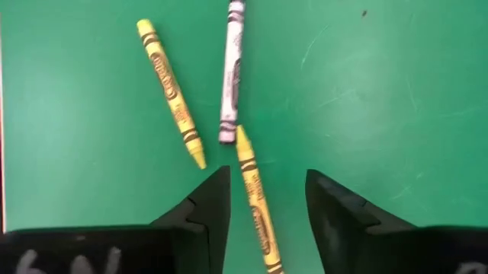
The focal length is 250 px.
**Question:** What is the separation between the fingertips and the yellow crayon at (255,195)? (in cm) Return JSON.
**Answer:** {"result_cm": 2.8}

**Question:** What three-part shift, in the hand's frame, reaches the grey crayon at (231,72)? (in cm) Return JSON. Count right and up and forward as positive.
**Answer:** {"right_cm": -1.9, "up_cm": 4.1, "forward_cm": 4.4}

